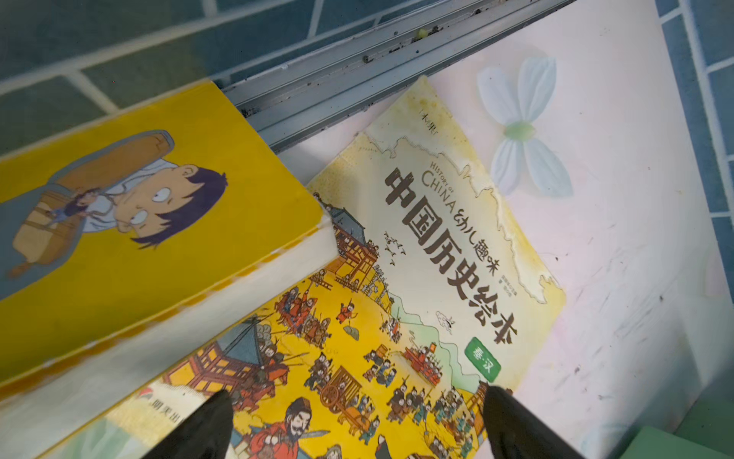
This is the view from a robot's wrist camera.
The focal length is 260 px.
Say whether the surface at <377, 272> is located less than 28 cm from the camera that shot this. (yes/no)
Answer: Yes.
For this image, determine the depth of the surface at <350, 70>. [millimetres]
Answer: Depth: 203 mm.
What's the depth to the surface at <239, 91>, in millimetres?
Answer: Roughly 178 mm from the viewpoint.
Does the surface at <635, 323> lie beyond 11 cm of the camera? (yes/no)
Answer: Yes.
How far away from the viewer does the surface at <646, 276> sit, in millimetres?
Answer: Looks like 253 mm.
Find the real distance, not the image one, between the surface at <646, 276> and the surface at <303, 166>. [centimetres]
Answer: About 34.1 cm apart.
